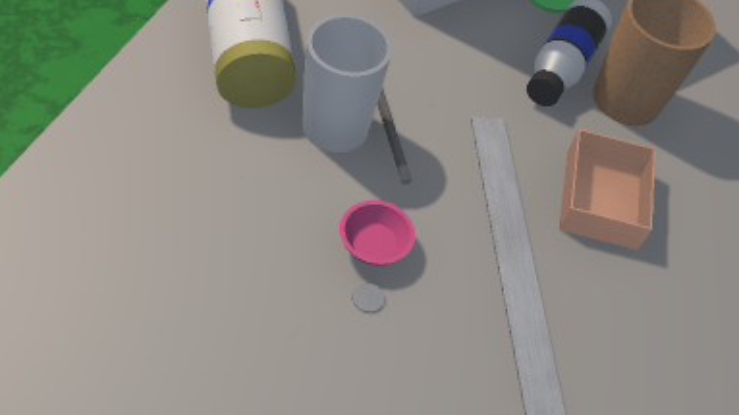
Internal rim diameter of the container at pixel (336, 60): 0.057 meters
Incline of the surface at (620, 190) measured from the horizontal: 0 degrees
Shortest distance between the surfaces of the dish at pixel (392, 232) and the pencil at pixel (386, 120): 0.037 meters
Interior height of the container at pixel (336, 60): 0.093 meters
